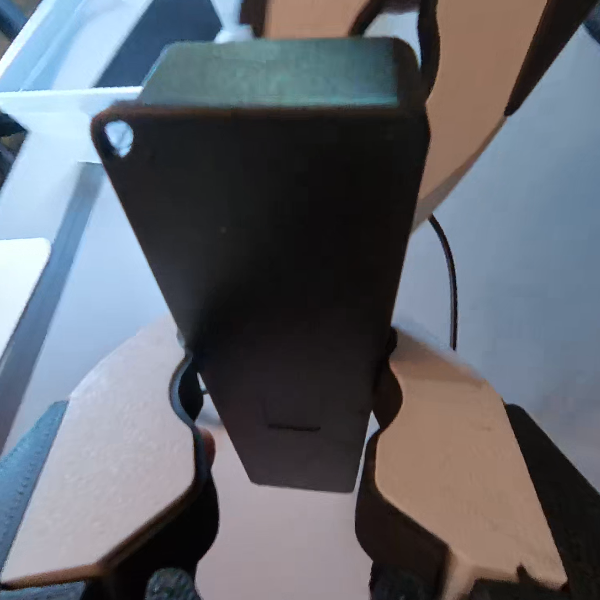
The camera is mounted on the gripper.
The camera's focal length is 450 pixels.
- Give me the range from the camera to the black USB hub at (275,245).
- Around 7.6 centimeters
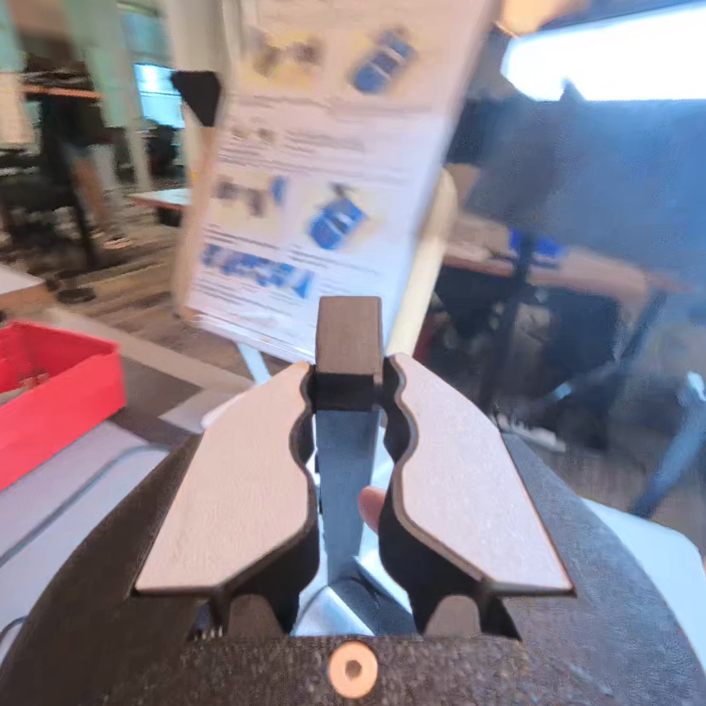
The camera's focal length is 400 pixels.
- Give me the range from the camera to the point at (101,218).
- Around 364.2 centimeters
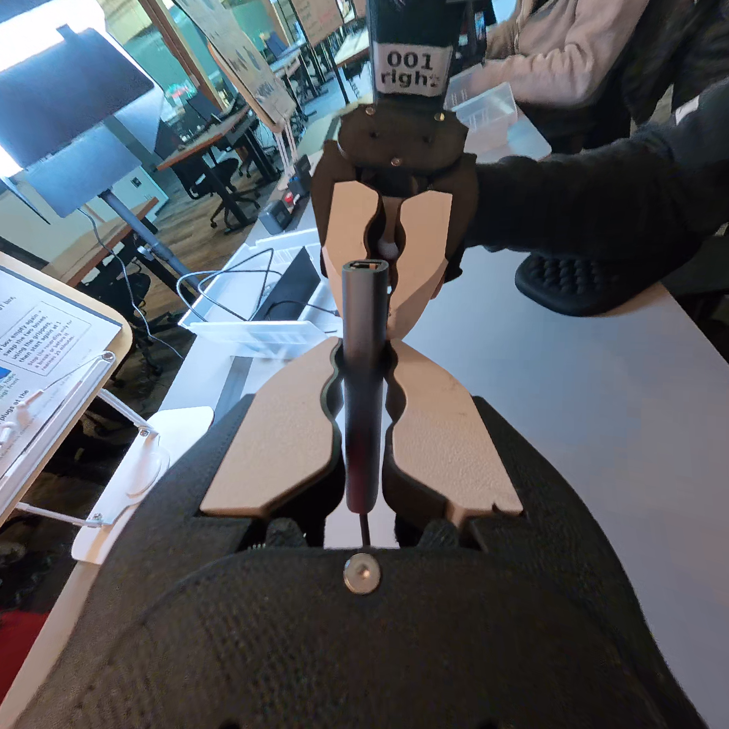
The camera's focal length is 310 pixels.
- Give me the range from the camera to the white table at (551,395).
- Around 30.7 centimeters
